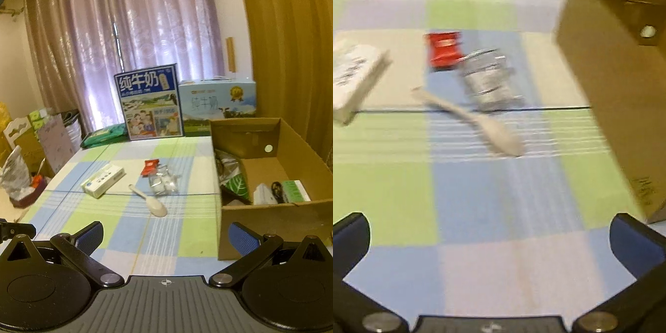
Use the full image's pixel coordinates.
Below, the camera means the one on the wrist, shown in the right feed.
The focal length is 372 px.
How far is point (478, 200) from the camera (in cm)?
36.1
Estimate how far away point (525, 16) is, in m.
0.619
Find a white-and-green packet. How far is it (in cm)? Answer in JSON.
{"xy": [340, 82], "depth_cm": 40.7}
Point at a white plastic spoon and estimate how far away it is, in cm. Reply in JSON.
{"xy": [474, 119], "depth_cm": 42.1}
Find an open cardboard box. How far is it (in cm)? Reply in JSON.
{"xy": [623, 107], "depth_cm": 40.1}
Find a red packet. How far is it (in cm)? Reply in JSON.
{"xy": [444, 49], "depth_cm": 49.2}
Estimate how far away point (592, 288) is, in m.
0.308
